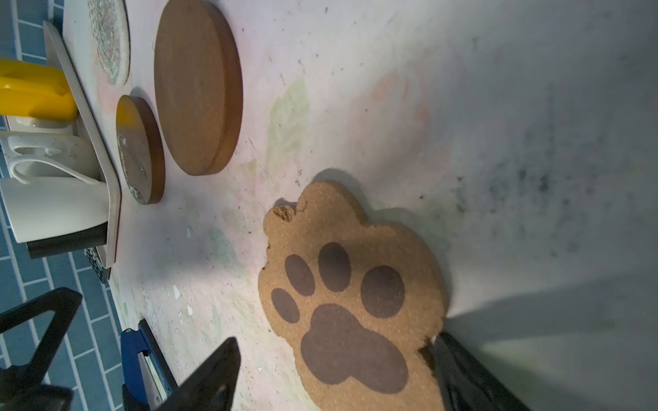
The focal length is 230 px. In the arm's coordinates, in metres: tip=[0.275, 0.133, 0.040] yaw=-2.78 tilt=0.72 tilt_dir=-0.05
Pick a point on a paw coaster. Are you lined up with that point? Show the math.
Paw coaster: pixel (349, 302)
Spot straight below the gripper: (358, 321)
Error right in the picture ≈ -0.006 m
Error up in the picture ≈ 0.008 m
Picture right, in the arm's axes = (cos(yaw), sin(yaw)) = (cos(-2.78), sin(-2.78)) = (-0.935, -0.354)
Picture up, in the arm's axes = (-sin(yaw), cos(yaw)) = (0.354, -0.935)
Move = error right × picture right + error up × picture up = -0.006 × (-0.935, -0.354) + 0.008 × (0.354, -0.935) = (0.008, -0.005) m
New position = tip + move = (0.275, 0.133) + (0.008, -0.005) = (0.283, 0.128) m
Distance to move = √(0.008² + (-0.005)²) = 0.009 m
Lined up (within 0.02 m)? 0.009 < 0.02, so yes
